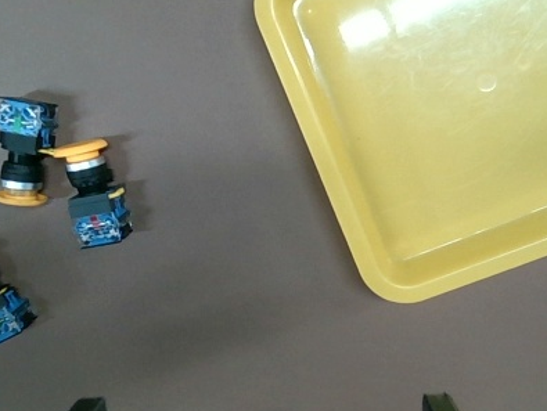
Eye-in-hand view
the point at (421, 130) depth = 15.6 in.
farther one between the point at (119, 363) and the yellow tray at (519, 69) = The point at (119, 363).
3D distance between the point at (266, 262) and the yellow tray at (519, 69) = 9.4 in.
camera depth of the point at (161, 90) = 16.1 in.
